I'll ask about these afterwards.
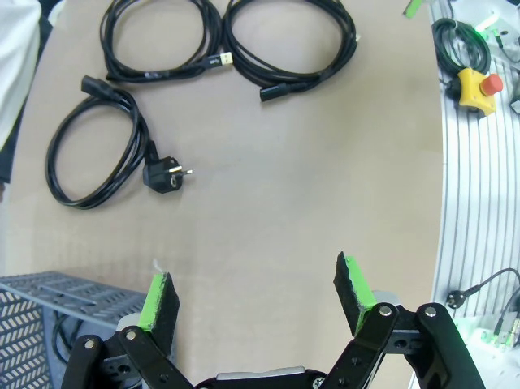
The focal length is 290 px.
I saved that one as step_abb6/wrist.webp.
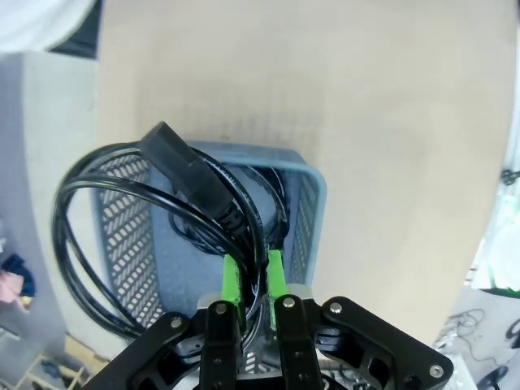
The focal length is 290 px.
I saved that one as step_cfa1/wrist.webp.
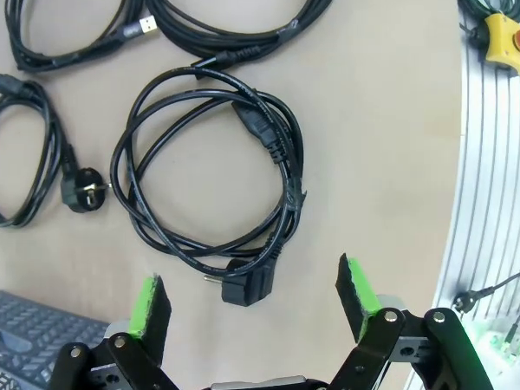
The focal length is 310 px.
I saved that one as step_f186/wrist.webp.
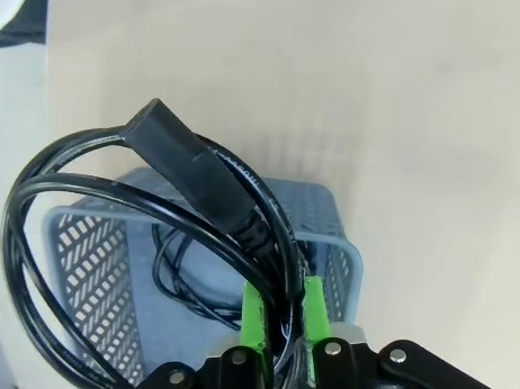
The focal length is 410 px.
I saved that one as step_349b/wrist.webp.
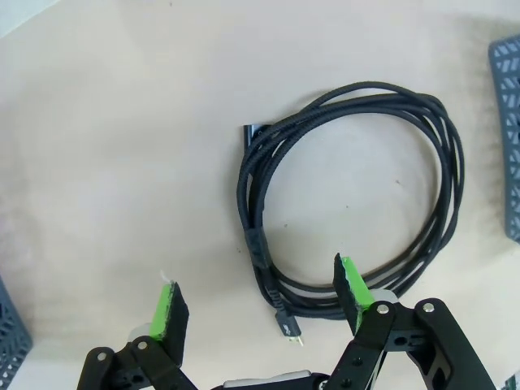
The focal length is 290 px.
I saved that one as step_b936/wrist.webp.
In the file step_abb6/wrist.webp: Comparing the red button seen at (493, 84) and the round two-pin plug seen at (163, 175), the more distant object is the red button.
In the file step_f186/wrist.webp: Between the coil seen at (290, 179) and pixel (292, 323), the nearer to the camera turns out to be the coil seen at (290, 179).
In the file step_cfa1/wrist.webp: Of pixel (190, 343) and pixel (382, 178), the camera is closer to pixel (190, 343).
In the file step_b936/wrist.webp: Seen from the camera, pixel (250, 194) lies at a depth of 0.18 meters.
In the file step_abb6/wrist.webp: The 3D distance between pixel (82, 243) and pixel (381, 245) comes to 0.36 meters.
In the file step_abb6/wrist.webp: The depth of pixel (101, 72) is 0.33 meters.
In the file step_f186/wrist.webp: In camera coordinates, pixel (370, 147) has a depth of 0.25 meters.
